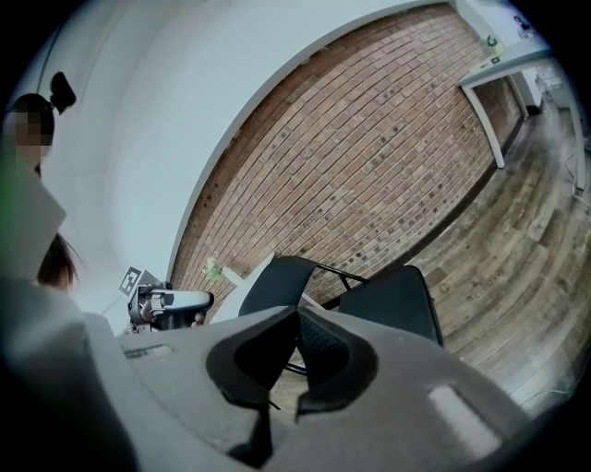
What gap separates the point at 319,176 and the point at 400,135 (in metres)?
0.544

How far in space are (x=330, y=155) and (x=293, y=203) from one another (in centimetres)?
35.4

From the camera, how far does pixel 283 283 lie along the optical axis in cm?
52.3

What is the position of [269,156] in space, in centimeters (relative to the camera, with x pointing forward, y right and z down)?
(74.6, -15.7, -47.5)

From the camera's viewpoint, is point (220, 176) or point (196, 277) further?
point (196, 277)

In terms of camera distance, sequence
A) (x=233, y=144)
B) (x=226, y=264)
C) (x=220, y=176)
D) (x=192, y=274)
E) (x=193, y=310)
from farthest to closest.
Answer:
(x=192, y=274), (x=226, y=264), (x=220, y=176), (x=233, y=144), (x=193, y=310)

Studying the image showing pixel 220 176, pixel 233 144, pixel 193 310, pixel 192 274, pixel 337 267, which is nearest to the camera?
pixel 193 310

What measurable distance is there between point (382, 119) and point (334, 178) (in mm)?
455

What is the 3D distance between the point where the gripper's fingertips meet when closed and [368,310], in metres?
0.530

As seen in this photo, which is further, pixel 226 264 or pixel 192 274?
pixel 192 274

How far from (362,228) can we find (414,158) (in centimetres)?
54.7

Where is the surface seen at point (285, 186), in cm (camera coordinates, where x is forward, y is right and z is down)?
(80.8, -6.0, -30.1)

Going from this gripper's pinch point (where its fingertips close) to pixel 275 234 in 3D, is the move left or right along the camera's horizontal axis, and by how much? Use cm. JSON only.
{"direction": "left", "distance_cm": 13.2}

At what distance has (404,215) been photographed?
0.759m

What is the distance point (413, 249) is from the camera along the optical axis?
823 millimetres

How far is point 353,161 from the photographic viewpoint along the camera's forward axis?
2.275 feet

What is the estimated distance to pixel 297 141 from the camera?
0.693 meters

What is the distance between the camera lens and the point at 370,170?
2.278ft

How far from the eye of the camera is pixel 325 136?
2.171ft

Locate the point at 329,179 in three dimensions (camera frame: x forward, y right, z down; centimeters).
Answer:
(75.5, 19.3, -33.0)

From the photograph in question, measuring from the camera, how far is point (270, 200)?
33.71 inches

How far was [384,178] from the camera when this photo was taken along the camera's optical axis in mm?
698

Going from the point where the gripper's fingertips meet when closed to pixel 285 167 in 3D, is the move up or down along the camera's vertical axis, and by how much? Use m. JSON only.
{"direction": "up", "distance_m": 0.458}

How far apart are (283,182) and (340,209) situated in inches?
15.17

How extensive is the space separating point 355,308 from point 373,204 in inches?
23.61

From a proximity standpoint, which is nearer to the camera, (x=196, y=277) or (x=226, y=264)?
(x=226, y=264)

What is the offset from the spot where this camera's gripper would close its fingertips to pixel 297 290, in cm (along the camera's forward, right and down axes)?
(41.8, 1.5, 16.2)
